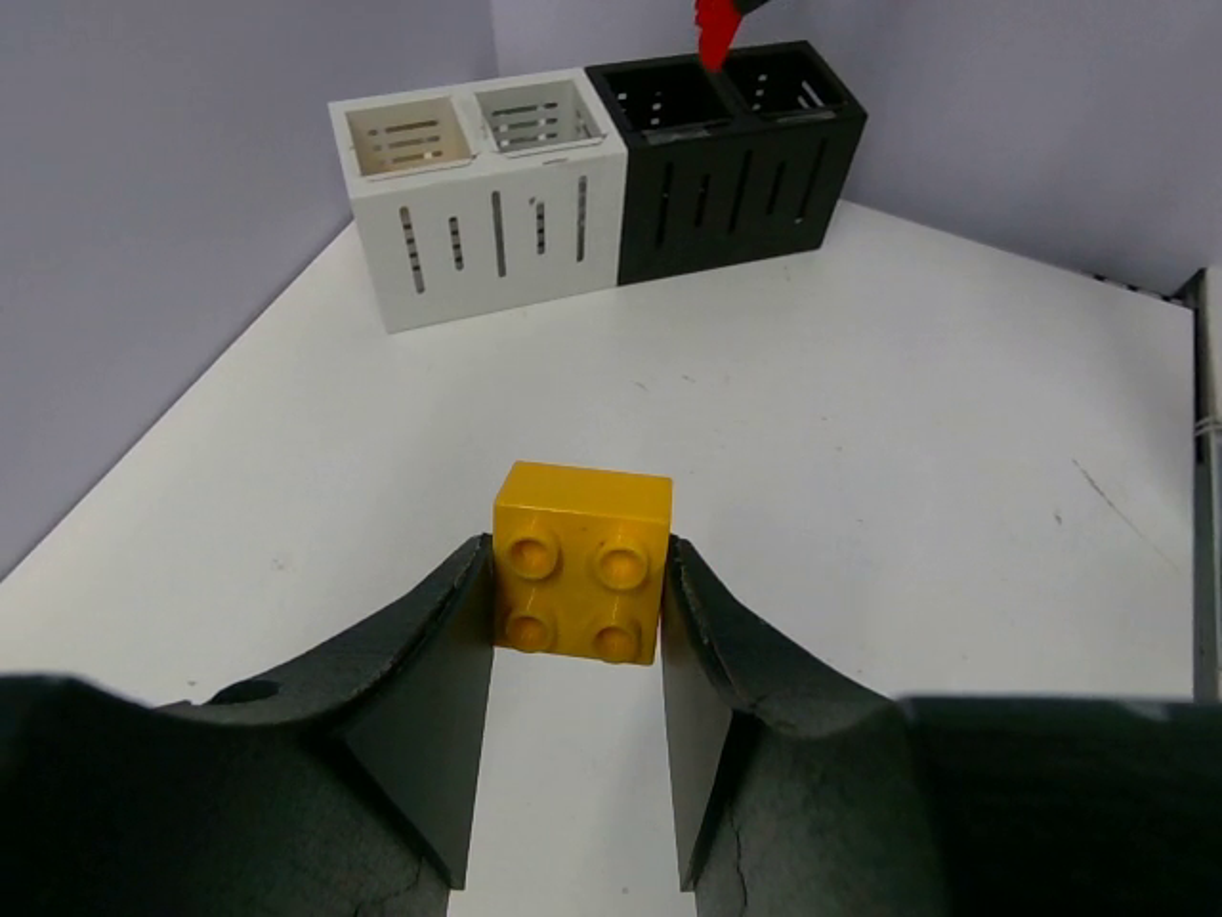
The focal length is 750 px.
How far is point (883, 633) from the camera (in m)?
0.465
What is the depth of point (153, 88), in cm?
43.9
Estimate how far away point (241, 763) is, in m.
0.046
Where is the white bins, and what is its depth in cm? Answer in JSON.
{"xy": [489, 191], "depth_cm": 50.2}
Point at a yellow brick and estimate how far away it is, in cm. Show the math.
Position in the image: (581, 564)
Edge pixels: (566, 654), (587, 468)
Size in the image = sqrt((587 - 566)^2 + (654 - 468)^2) = 187 px
Real size: about 3.5 cm
Depth = focal length * real size / size in the image = 750 * 3.5 / 187 = 14.0 cm
